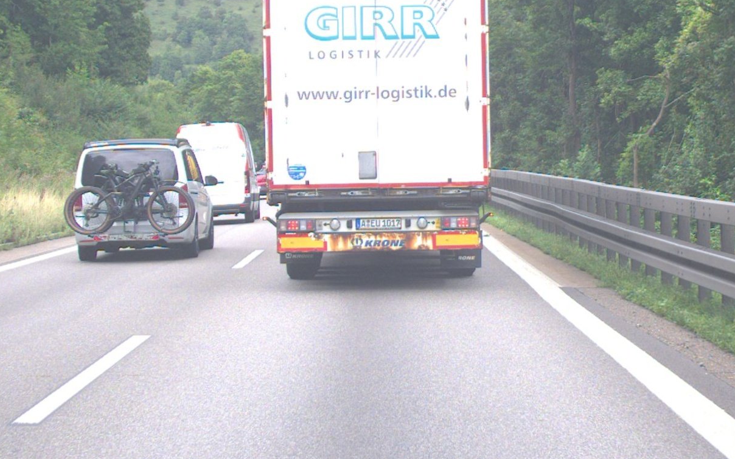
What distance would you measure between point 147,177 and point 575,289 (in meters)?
9.36

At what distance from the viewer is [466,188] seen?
75.0 feet

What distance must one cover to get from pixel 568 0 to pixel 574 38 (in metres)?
4.50

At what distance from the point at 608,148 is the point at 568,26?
11.7m

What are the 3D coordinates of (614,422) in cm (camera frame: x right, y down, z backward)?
(143, 112, -1212)

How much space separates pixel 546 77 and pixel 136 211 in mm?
46860

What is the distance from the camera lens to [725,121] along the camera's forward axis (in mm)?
46762

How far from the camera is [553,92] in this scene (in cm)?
7637

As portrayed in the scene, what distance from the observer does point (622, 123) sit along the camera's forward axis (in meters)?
66.4

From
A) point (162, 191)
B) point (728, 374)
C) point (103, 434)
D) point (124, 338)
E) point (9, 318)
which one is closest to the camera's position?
point (103, 434)

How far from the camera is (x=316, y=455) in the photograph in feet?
35.1

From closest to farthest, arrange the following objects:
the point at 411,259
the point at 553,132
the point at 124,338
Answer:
the point at 124,338, the point at 411,259, the point at 553,132

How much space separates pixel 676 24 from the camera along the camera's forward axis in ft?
193

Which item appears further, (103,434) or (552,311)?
(552,311)

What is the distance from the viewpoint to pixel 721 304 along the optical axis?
19985mm

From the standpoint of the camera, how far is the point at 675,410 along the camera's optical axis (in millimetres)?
12680

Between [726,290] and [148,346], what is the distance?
4.87m

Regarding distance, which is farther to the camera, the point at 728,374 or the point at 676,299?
the point at 676,299

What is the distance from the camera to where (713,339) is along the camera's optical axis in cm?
1778

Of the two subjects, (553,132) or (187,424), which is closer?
(187,424)

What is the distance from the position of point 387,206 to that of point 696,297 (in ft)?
23.0

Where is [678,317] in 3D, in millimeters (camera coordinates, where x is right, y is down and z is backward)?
(3006, 850, -20143)

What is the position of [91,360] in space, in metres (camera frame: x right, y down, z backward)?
(-2.06, 0.98, -15.65)
